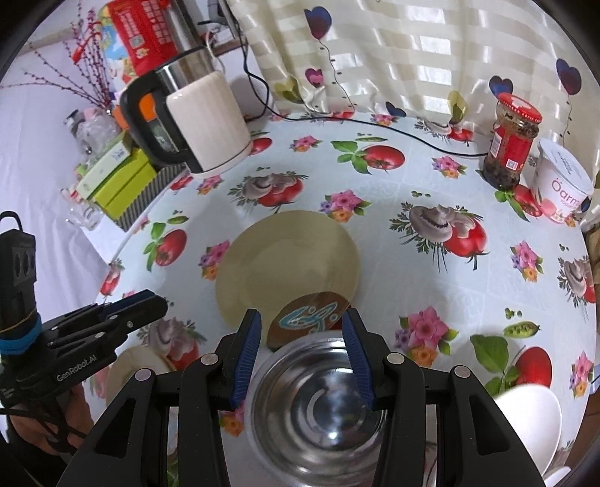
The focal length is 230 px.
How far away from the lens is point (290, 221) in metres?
0.255

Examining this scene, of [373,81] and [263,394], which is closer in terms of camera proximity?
[263,394]

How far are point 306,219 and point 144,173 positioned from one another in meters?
0.409

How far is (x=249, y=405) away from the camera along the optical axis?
0.467 feet

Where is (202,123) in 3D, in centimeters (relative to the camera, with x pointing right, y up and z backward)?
(-15.8, 21.5, -30.8)

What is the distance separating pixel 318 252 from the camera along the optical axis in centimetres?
23.1

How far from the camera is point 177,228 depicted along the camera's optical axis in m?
0.335

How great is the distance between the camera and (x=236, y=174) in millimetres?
371

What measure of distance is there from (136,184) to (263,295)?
1.364 ft

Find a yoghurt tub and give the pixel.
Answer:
(563,184)

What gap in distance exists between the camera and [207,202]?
347 mm

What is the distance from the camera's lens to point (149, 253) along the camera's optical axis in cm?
32.4

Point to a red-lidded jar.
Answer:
[512, 142]

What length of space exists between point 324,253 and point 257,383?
13.6 centimetres

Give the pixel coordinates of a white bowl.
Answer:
[529, 416]

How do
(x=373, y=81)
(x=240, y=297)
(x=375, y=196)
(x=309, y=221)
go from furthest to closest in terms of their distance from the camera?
(x=373, y=81)
(x=375, y=196)
(x=309, y=221)
(x=240, y=297)

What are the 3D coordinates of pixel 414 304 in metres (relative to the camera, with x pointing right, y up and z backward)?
(0.106, -0.046, -0.190)

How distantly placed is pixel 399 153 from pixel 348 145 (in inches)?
3.36

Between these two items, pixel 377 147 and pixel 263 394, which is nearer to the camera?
pixel 263 394

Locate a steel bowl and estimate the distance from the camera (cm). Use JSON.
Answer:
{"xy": [318, 408], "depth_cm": 16.2}

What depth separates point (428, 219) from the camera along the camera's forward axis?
0.234m
